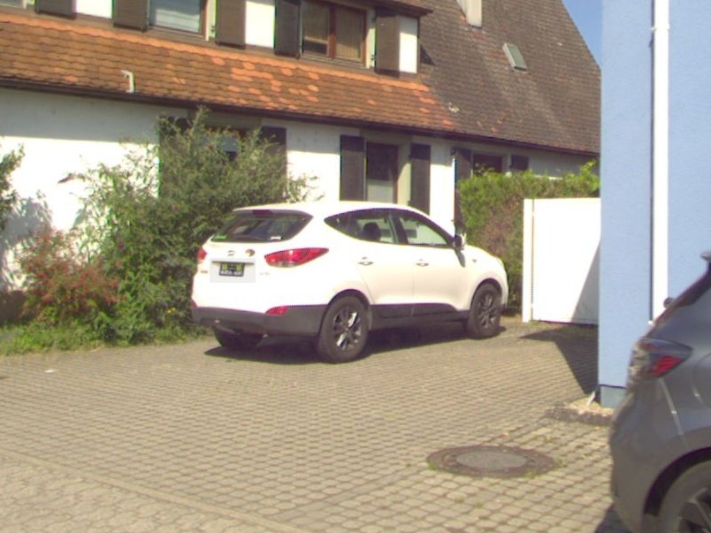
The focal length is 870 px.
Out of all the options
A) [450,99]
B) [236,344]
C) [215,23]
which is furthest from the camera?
[450,99]

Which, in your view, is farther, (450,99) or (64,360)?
(450,99)

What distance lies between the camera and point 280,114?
13.6 m

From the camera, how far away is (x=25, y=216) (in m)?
11.6

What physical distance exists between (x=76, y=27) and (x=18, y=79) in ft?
5.53

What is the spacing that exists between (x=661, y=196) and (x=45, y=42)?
9.00m

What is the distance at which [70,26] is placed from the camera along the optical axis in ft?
40.5

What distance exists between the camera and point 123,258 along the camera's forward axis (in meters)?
11.2

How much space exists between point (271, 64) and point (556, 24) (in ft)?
33.7

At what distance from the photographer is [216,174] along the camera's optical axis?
1131 cm

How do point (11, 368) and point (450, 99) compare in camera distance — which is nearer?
point (11, 368)

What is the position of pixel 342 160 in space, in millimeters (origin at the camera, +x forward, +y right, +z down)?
(14588, -205, -1716)

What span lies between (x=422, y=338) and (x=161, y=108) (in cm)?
499

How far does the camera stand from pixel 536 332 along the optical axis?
1176cm

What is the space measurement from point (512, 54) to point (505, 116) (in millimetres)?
2343

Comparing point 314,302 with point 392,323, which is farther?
point 392,323

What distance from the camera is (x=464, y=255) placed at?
35.3 ft

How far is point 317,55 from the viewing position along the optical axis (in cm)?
1767

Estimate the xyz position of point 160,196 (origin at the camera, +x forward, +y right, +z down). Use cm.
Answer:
(1246, -270, -96)

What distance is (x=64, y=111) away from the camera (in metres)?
11.8

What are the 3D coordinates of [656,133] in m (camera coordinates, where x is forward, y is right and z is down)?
(6.11, 2.19, -0.93)

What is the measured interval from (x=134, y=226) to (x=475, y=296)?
439 centimetres

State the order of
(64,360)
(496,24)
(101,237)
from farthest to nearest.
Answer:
(496,24)
(101,237)
(64,360)
